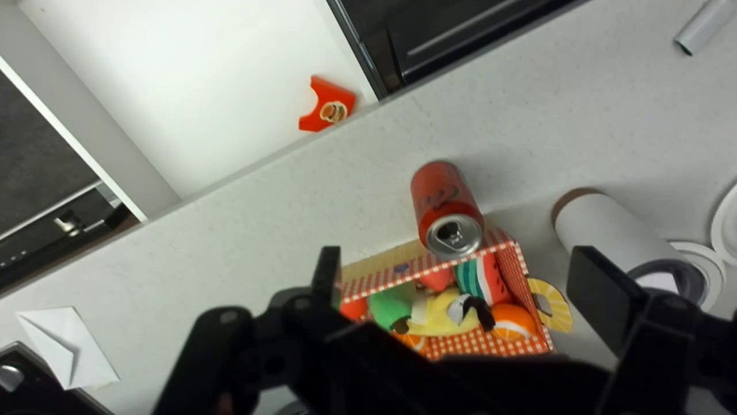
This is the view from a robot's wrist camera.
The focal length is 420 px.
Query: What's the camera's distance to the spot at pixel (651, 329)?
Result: 9.6 cm.
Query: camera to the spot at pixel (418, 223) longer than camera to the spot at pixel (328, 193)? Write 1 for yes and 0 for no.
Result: 0
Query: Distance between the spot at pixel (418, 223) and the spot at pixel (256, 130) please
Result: 33.1 cm.
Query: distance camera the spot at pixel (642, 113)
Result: 46.9 cm.
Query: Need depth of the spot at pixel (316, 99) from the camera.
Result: 61.5 cm.
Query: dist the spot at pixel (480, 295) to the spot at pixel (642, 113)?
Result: 27.4 cm.
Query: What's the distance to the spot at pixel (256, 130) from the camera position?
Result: 63.5 cm.
